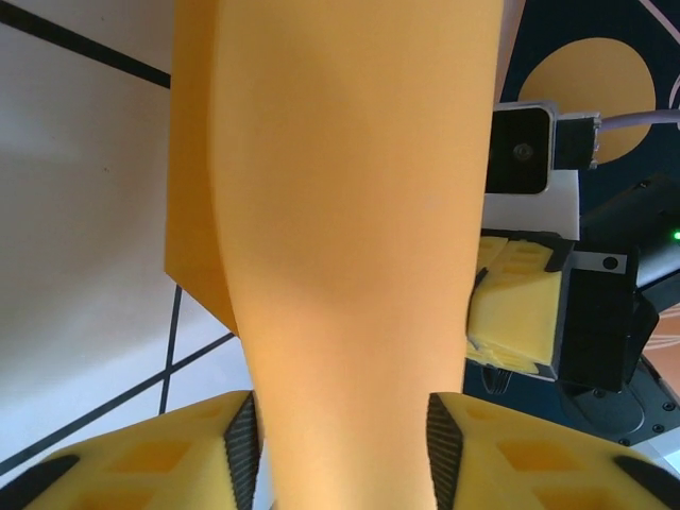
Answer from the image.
> Estimate the camera's range to the spot at x=220, y=408.
80 millimetres
> How far is it from the spot at x=133, y=65 over to the spot at x=610, y=165?
671 millimetres
> How much distance separates the camera from the spot at x=72, y=36?
90 millimetres
> Camera distance of the spot at x=625, y=77?
583 millimetres
